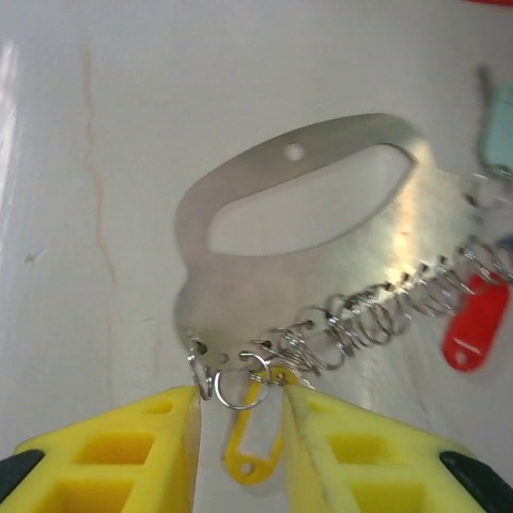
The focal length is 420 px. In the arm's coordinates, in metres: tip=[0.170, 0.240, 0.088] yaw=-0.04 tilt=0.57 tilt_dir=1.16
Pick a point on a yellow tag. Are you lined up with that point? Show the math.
Yellow tag: at (249, 469)
Spot straight below the gripper: (197, 350)
Offset right in the image ≈ 0.021 m
Offset up in the image ≈ -0.048 m
Image right, in the arm's axes = (cos(yaw), sin(yaw)) = (cos(-0.04), sin(-0.04)) = (0.999, -0.040)
Image up, in the arm's axes = (-sin(yaw), cos(yaw)) = (0.040, 0.999)
Move = offset right * image right + offset up * image up = 0.021 * (0.999, -0.040) + (-0.048) * (0.040, 0.999) = (0.019, -0.049) m
New position = tip + move = (0.170, 0.240) + (0.019, -0.049) = (0.189, 0.191) m
Distance to move = sqrt(0.019^2 + (-0.049)^2) = 0.053 m
Lined up (within 0.02 m)? 0.053 >= 0.02, so no
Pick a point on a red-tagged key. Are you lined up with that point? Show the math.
Red-tagged key: at (471, 331)
Spot straight below the gripper: (197, 350)
Offset right in the image ≈ 0.126 m
Offset up in the image ≈ 0.005 m
Image right, in the arm's axes = (cos(yaw), sin(yaw)) = (cos(-0.04), sin(-0.04)) = (0.999, -0.040)
Image up, in the arm's axes = (-sin(yaw), cos(yaw)) = (0.040, 0.999)
Move = offset right * image right + offset up * image up = 0.126 * (0.999, -0.040) + 0.005 * (0.040, 0.999) = (0.126, 0.000) m
New position = tip + move = (0.170, 0.240) + (0.126, 0.000) = (0.296, 0.240) m
Distance to move = sqrt(0.126^2 + 0.000^2) = 0.126 m
Lined up (within 0.02 m)? 0.126 >= 0.02, so no
